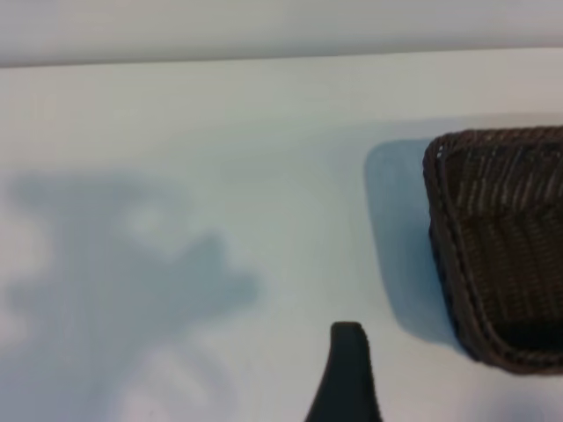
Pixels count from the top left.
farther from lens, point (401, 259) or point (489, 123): point (489, 123)
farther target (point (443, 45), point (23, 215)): point (443, 45)
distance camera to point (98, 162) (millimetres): 429
